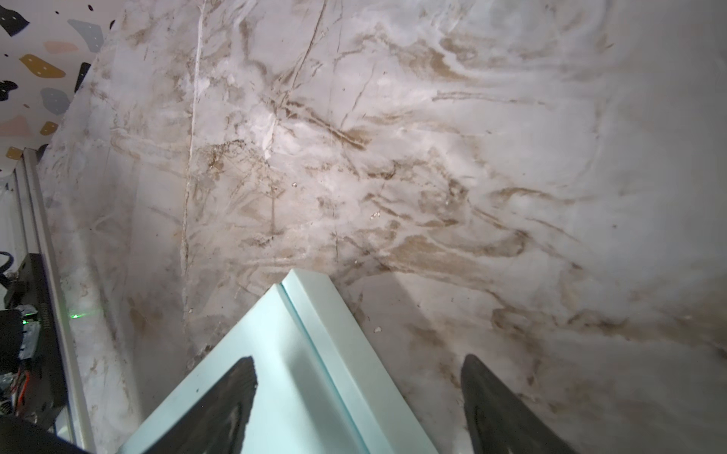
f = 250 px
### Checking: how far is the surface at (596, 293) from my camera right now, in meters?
Somewhere near 0.104 meters.

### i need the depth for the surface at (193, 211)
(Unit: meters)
The depth is 0.217 meters.

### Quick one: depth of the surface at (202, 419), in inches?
I'd estimate 2.6 inches.

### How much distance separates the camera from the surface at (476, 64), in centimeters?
Maybe 13.8 centimeters.

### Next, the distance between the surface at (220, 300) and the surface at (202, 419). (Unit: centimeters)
Straight line: 13.7 centimeters.

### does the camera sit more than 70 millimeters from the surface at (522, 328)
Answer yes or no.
Yes

